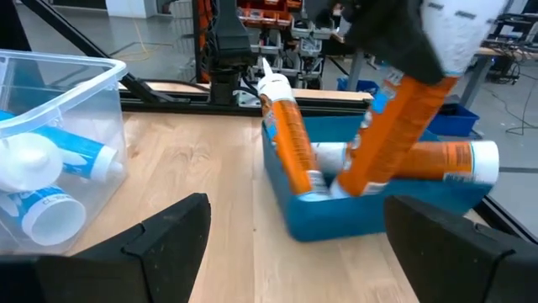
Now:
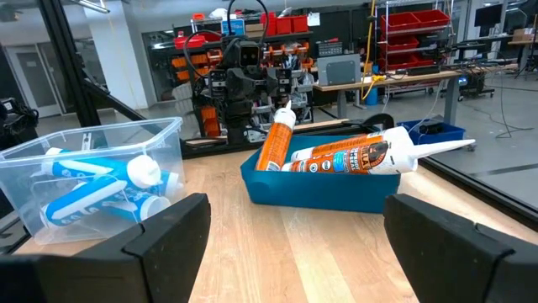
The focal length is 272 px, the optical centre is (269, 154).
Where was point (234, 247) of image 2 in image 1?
out of view
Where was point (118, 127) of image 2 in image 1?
[22, 58]
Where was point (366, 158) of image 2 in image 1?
hidden
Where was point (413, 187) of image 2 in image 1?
hidden
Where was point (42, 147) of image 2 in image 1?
out of view
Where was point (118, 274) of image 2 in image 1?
on the gripper
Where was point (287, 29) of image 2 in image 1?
out of view
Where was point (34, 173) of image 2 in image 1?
out of view
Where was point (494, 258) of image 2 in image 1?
on the gripper
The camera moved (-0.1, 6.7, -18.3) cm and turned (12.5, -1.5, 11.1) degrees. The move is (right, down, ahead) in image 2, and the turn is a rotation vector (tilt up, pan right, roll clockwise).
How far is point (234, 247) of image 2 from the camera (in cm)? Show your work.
In image 1: out of view, so can't triangulate
Estimated depth ≈ 36.8 cm
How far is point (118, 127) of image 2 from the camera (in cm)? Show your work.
In image 1: (22, 58)
Lens distortion: small
With the camera's turn undone = (22, 58) rotated by (-12.5, 1.5, -11.1) degrees = (35, 167)
Shift in x = 35 − 118 = -83 px
Pixels from centre = 35 − 269 = -234 px
Depth = (focal length × move right − pixels from centre × move ahead) / shift = (272 × (-0.1) − (-234) × (-18.3)) / (-83) = (-27.2 − 4282.2) / (-83) = -4309.4 / (-83) = 51.9 cm
